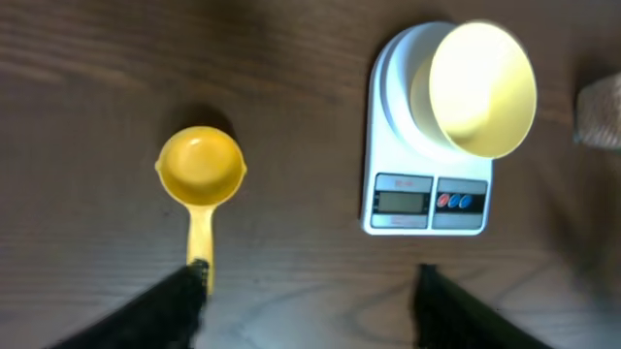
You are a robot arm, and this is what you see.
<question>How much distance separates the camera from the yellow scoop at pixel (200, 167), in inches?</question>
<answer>10.7 inches, roughly.</answer>
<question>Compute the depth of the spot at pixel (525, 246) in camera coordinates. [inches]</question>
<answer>Around 15.4 inches.</answer>
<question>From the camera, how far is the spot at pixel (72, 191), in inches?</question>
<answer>Close to 9.7 inches.</answer>
